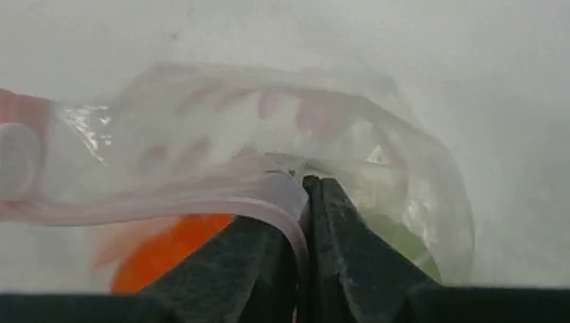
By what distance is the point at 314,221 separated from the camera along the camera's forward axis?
11.1cm

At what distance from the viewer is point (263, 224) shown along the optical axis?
107mm

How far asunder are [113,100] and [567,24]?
0.305 m

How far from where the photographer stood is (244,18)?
43.2cm

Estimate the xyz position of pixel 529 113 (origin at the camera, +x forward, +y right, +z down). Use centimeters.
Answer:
(39.7, 15.6, -3.1)

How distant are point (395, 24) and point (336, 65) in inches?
1.89

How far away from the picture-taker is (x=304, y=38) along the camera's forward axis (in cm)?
42.4

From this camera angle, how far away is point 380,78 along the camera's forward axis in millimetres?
414

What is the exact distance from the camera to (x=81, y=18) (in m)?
0.449

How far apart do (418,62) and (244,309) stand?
359 mm

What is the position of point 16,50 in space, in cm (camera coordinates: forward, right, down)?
(45.3, -19.0, -7.9)

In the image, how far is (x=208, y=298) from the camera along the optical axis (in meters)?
0.077

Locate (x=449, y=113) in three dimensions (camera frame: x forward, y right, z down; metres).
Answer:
(0.404, 0.106, -0.031)

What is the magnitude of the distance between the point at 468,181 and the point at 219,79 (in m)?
0.175

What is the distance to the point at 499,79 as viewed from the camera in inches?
15.84

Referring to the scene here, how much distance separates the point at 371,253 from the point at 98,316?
0.061 m

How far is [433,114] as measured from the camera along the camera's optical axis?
0.406 meters

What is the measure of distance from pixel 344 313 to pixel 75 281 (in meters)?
0.383
